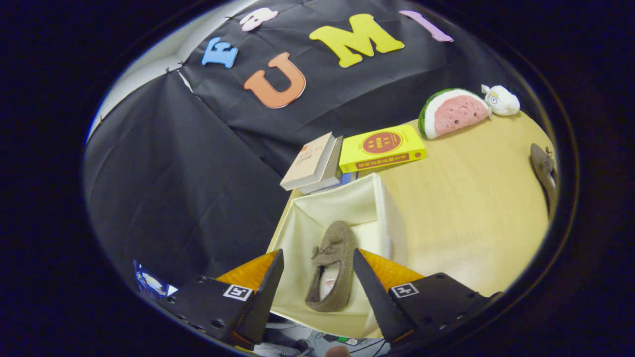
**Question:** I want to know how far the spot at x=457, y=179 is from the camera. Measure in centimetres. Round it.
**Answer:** About 28 cm.

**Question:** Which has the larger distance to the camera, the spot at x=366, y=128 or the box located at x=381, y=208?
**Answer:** The spot at x=366, y=128.

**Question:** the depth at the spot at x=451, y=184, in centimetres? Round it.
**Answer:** About 29 cm.

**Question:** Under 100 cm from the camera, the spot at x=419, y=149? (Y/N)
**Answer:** Y.

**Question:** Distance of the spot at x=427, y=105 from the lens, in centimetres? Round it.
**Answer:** About 38 cm.

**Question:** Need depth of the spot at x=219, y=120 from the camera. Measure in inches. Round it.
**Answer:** About 32 in.

